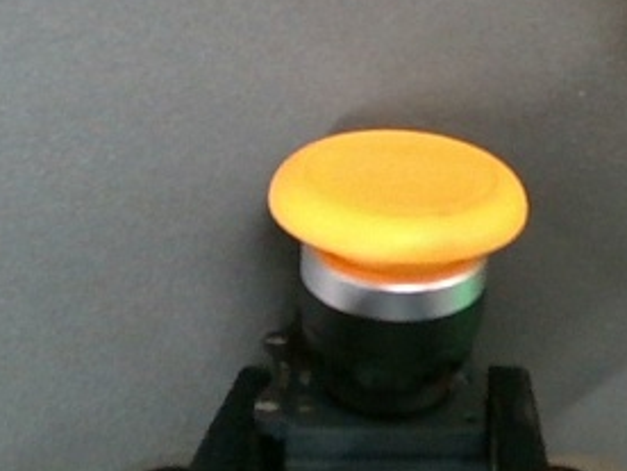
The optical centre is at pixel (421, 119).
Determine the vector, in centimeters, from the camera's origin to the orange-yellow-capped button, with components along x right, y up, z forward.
[-0.4, -1.2, 12.8]
